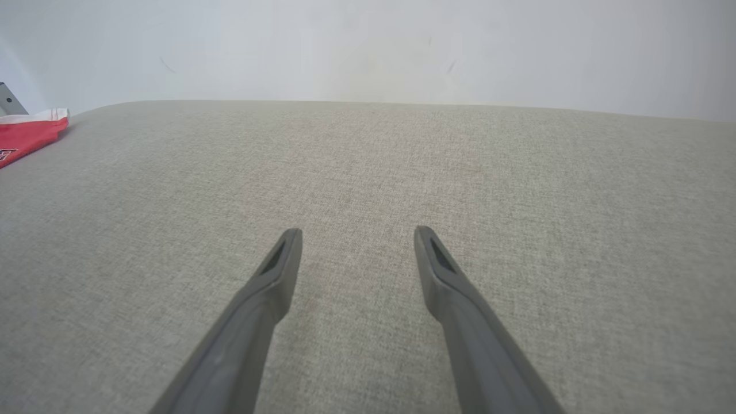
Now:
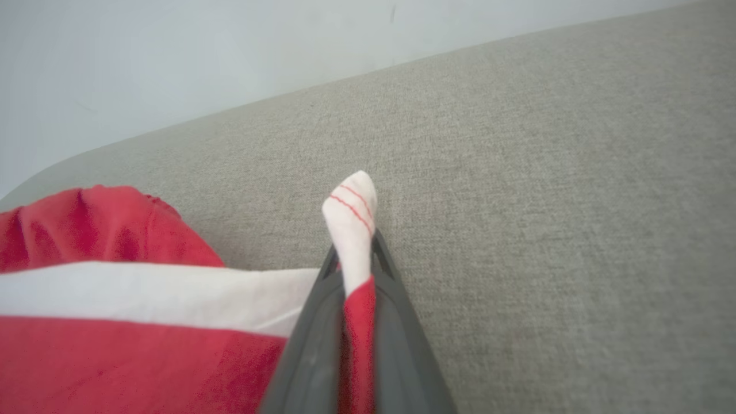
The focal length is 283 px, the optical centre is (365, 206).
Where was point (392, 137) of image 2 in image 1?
[436, 142]
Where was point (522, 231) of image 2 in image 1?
[512, 212]
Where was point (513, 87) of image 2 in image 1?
[538, 129]
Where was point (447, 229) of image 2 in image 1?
[461, 201]
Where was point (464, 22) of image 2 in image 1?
[518, 76]
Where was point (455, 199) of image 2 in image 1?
[471, 186]
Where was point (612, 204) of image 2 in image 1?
[579, 211]
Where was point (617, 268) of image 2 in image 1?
[568, 243]
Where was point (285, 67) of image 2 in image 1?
[356, 78]
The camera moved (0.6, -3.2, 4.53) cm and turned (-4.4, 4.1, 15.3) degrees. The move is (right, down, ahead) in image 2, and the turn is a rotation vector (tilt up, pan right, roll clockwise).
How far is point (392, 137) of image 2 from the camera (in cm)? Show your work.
Match in image 1: (436, 142)
Lens distortion: small
With the camera's turn undone = (436, 142) rotated by (4.4, -4.1, -15.3) degrees = (394, 106)
Disparity in y = 106 - 137 = -31 px
Pixels from centre = 106 - 206 = -100 px
Depth = (focal length × move down - pixels from centre × move ahead) / disparity = (283 × (-3.2) - (-100) × 4.53) / (-31) = (-905.6 - (-453)) / (-31) = -452.6 / (-31) = 14.6 cm
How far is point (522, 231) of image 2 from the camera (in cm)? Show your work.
Match in image 1: (512, 212)
Lens distortion: small
With the camera's turn undone = (512, 212) rotated by (4.4, -4.1, -15.3) degrees = (482, 155)
Disparity in y = 155 - 231 = -76 px
Pixels from centre = 155 - 206 = -51 px
Depth = (focal length × move down - pixels from centre × move ahead) / disparity = (283 × (-3.2) - (-51) × 4.53) / (-76) = (-905.6 - (-231.03)) / (-76) = -674.57 / (-76) = 8.9 cm
